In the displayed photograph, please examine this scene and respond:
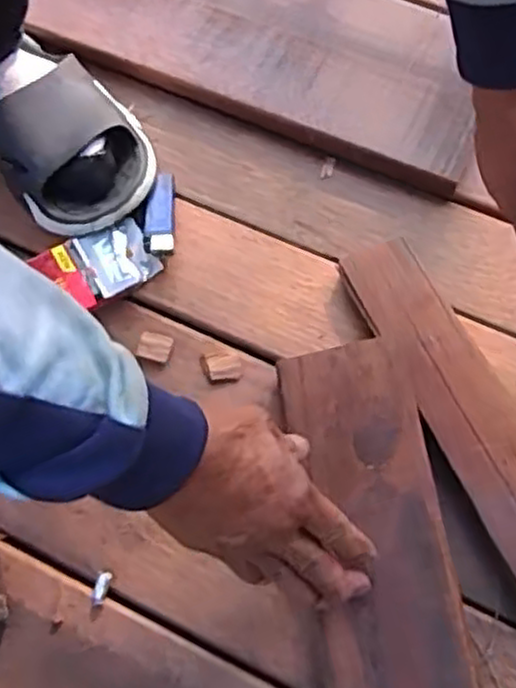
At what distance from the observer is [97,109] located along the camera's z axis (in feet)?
1.902

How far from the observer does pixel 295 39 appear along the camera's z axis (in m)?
0.616

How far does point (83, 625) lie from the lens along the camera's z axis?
0.488 m

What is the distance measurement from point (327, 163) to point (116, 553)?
0.334 metres

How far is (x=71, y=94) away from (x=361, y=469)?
0.361 m

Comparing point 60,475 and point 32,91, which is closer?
point 60,475

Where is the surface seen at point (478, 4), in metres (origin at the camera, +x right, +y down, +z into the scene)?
(0.103, -0.159, 0.326)

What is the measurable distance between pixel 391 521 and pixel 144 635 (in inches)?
6.66

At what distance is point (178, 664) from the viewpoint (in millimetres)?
478

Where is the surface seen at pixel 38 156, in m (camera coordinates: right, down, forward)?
(-0.162, -0.141, 0.553)

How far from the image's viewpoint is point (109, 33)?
0.632 metres

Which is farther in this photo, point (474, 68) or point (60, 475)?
point (474, 68)

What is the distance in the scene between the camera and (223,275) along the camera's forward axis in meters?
0.568

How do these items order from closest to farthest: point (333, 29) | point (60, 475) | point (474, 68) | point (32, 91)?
point (60, 475)
point (474, 68)
point (32, 91)
point (333, 29)

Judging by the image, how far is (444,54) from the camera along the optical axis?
2.045ft

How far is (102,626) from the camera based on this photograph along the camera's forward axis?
48.8 centimetres

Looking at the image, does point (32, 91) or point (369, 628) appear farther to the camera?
point (32, 91)

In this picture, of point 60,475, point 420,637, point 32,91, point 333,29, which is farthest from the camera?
point 333,29

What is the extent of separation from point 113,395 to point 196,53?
16.26 inches

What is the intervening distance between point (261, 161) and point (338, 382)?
213 mm

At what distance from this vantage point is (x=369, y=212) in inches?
22.93

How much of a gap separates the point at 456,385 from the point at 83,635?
0.287 m

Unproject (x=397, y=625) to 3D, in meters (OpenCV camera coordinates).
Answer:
(0.083, 0.162, 0.445)
